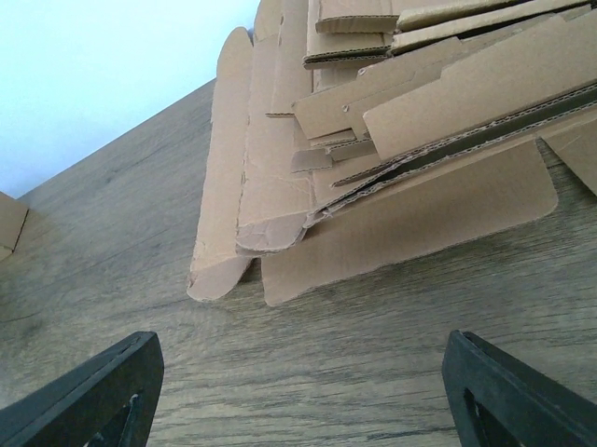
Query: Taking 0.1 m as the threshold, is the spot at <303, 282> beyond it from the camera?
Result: Yes
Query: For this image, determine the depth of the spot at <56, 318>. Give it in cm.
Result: 35.9 cm
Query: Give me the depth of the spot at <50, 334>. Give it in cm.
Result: 34.9 cm
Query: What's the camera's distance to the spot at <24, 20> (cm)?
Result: 41.7 cm
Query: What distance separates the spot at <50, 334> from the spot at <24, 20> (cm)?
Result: 35.8 cm
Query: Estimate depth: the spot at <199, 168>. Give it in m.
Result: 0.363 m
